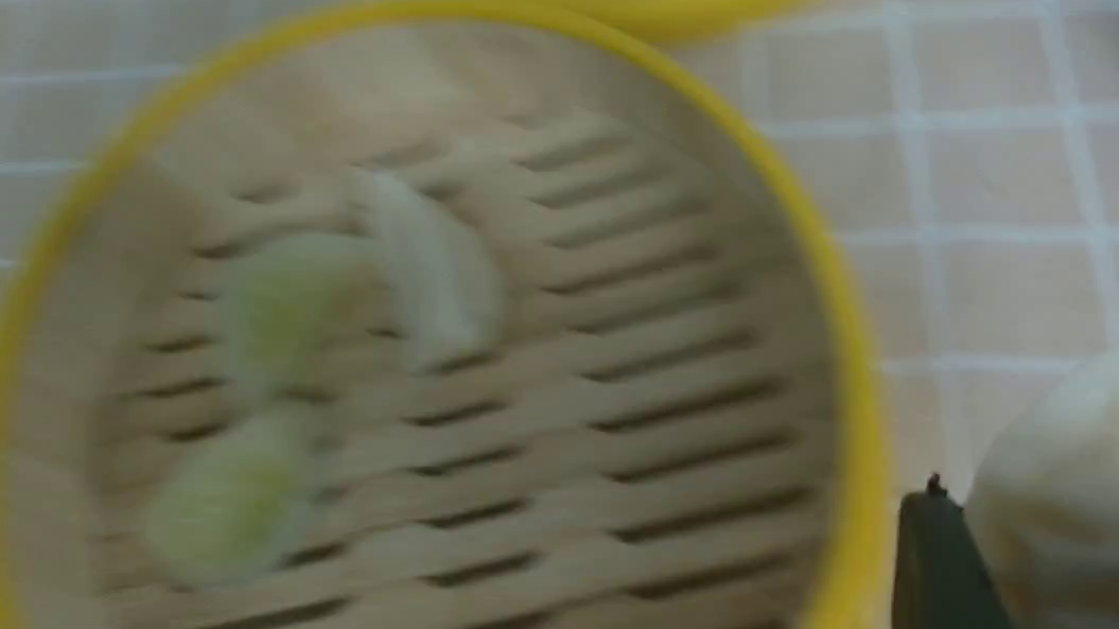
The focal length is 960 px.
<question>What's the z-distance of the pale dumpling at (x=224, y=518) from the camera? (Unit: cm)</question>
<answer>25.0</answer>
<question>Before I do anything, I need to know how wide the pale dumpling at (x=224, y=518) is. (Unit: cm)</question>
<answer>3.6</answer>
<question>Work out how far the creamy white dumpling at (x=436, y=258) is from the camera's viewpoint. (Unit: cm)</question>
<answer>26.9</answer>
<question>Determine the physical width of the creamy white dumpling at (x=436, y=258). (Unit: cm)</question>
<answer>2.9</answer>
